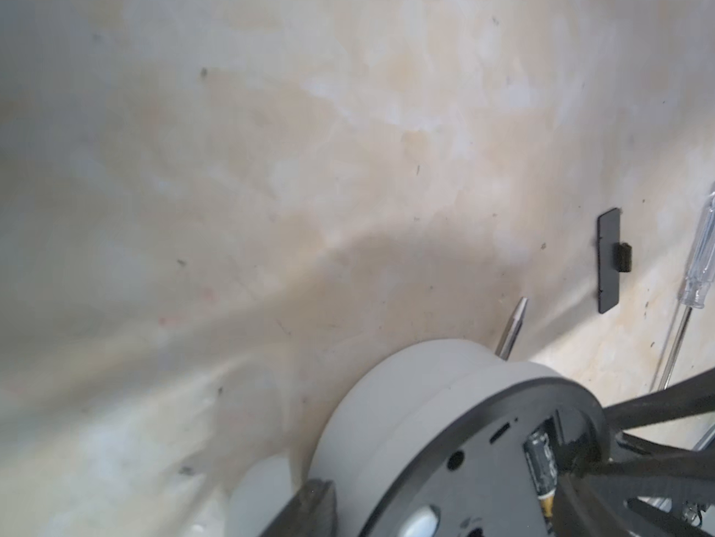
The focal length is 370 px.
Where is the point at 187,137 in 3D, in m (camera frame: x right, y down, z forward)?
(-0.040, -0.030, 0.102)

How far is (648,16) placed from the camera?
0.146m

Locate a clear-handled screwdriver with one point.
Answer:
[706, 251]

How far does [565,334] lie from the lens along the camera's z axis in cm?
17.5

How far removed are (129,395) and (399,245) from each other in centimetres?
8.6

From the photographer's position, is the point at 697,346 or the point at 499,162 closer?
the point at 499,162

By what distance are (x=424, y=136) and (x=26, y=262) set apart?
105 millimetres

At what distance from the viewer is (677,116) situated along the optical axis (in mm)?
169

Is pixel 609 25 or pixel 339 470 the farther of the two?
pixel 609 25

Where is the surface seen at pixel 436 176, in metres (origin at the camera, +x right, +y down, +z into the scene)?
(0.029, -0.030, 0.129)

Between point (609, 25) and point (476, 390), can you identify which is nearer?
point (476, 390)

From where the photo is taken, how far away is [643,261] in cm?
18.8

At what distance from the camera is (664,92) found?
161mm

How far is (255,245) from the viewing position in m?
0.114

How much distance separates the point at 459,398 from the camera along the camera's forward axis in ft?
0.337

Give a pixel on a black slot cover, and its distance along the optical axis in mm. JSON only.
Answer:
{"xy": [610, 262], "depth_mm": 172}

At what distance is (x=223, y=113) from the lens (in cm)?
10.3

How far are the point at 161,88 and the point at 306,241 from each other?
4.8 centimetres

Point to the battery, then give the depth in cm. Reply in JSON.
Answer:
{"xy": [541, 462], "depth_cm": 10.8}

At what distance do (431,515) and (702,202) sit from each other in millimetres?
247
